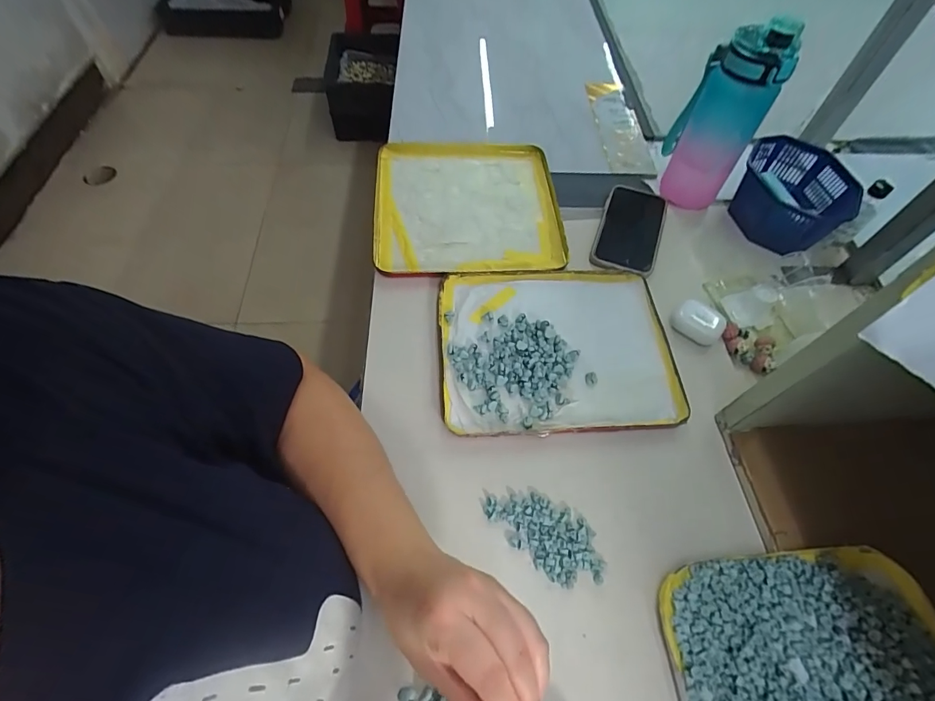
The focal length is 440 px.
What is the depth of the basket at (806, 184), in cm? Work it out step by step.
Opposite edges: (746, 166), (859, 211)
Real size parallel to the image plane ≈ 16.5 cm
Apparent size = √((859 - 746)² + (211 - 166)²) = 122 px
Depth = focal length × real size / apparent size = 440 × 16.5 / 122 = 59.5 cm
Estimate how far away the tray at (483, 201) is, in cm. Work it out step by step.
Opposite edges: (373, 220), (562, 220)
Real size parallel to the image plane ≈ 25.3 cm
Apparent size = 562 - 373 = 189 px
Depth = focal length × real size / apparent size = 440 × 25.3 / 189 = 58.9 cm
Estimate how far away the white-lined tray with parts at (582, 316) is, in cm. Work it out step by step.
Opposite edges: (440, 357), (671, 350)
Real size parallel to the image plane ≈ 25.2 cm
Apparent size = √((671 - 440)² + (357 - 350)²) = 231 px
Depth = focal length × real size / apparent size = 440 × 25.2 / 231 = 48.0 cm
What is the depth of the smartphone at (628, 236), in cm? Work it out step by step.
Opposite edges: (638, 189), (617, 269)
Real size parallel to the image plane ≈ 10.9 cm
Apparent size = √((638 - 617)² + (269 - 189)²) = 83 px
Depth = focal length × real size / apparent size = 440 × 10.9 / 83 = 57.8 cm
